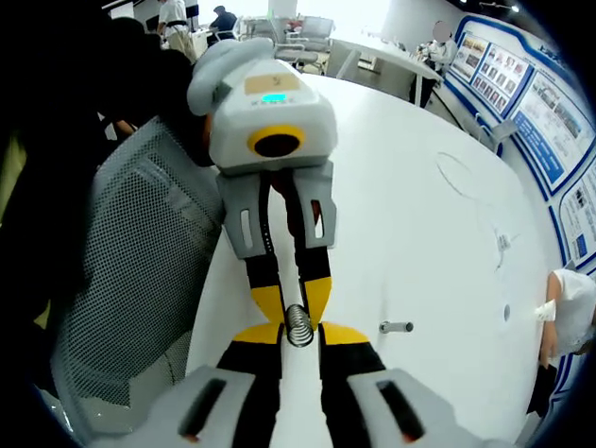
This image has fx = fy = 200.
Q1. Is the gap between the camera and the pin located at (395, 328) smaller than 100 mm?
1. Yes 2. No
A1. 2

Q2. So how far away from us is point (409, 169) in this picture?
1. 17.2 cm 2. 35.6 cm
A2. 2

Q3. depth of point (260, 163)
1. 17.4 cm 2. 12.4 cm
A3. 2

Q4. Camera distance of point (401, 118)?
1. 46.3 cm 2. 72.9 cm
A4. 1

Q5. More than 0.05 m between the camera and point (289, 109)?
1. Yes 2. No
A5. 1

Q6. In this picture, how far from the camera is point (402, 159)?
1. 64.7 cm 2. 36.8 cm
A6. 2

